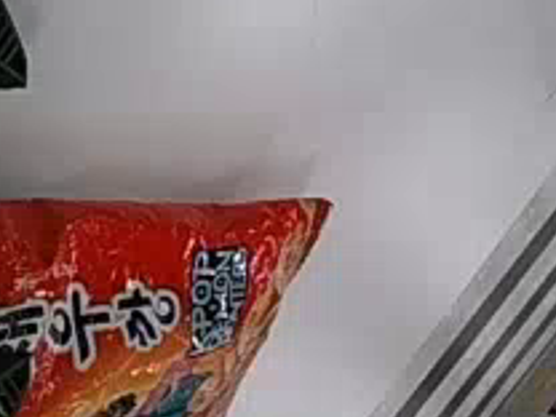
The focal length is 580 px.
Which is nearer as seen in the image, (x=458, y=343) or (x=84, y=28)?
(x=84, y=28)

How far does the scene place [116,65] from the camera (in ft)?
0.756

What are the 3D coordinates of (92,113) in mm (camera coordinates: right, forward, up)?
(-76, 233, 39)

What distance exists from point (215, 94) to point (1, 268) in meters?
0.128

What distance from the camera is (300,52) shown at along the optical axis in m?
0.299

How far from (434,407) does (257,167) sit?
414.4 cm

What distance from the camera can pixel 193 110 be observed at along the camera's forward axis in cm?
26.9

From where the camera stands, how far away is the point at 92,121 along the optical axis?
9.26 inches

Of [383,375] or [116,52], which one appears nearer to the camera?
[116,52]

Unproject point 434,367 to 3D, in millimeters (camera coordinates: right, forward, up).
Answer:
(938, 3579, -965)

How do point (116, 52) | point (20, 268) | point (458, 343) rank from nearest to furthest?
1. point (20, 268)
2. point (116, 52)
3. point (458, 343)

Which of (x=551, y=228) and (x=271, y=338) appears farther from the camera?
(x=551, y=228)

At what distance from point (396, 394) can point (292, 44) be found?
10.877 feet

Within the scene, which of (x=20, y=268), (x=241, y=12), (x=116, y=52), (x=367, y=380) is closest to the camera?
(x=20, y=268)

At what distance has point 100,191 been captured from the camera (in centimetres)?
25.6

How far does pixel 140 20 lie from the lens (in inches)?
8.95

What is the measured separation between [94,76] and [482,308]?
3.690 m

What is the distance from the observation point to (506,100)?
496 mm

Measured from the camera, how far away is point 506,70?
0.468 metres

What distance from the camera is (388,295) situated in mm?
531

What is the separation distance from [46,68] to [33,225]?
0.059 m

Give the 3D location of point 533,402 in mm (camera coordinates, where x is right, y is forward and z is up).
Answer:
(2740, 6434, -2097)

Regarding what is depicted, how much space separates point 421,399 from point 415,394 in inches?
6.95
